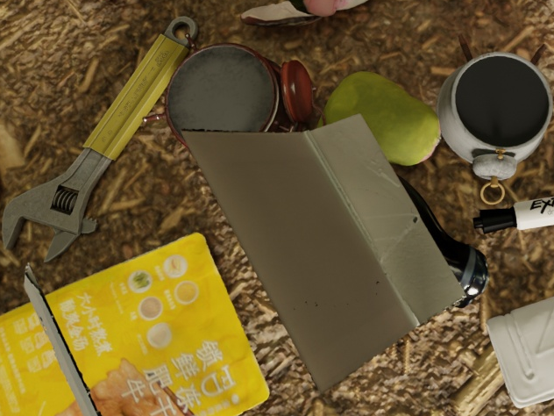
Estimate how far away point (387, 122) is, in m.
0.70
